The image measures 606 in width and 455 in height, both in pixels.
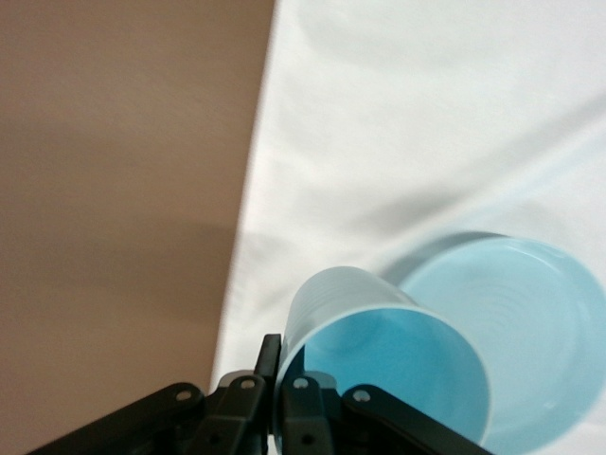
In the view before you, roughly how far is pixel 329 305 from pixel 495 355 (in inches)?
8.00

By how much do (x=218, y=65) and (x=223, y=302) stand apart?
170 mm

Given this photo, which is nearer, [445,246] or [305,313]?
[305,313]

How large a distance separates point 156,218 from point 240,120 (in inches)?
3.69

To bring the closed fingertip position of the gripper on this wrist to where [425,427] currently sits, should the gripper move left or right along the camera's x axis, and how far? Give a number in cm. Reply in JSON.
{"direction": "right", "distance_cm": 4.2}

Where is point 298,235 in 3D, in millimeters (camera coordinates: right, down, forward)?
(-5, 3, 272)

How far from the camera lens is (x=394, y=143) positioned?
0.856 ft

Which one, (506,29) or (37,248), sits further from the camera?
(37,248)

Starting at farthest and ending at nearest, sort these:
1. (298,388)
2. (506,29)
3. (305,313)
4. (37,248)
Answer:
(37,248) → (506,29) → (305,313) → (298,388)

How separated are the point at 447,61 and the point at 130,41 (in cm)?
21.6

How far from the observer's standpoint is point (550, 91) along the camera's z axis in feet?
0.842

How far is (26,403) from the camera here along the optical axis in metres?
0.294

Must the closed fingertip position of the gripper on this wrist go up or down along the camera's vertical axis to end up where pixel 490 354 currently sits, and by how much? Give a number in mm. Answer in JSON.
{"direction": "down", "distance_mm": 36}

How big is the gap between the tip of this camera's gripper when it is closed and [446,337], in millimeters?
87

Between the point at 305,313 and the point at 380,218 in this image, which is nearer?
the point at 305,313

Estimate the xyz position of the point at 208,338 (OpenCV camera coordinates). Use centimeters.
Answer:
(-7.6, 8.4, 28.7)

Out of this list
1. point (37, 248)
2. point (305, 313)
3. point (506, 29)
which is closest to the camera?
point (305, 313)

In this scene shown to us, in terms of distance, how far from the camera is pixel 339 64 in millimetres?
250

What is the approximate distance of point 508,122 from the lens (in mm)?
260

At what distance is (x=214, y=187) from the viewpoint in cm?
26.4

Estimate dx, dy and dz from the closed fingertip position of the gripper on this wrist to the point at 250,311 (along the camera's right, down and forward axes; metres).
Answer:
(-0.032, -0.001, 0.118)

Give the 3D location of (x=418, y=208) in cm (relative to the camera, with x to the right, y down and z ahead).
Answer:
(8.3, -1.7, 27.0)

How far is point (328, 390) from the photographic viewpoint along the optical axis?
123mm

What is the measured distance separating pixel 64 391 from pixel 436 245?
31.7cm

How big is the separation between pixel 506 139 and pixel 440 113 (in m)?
0.052

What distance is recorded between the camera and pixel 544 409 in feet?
0.975

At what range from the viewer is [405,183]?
0.874ft
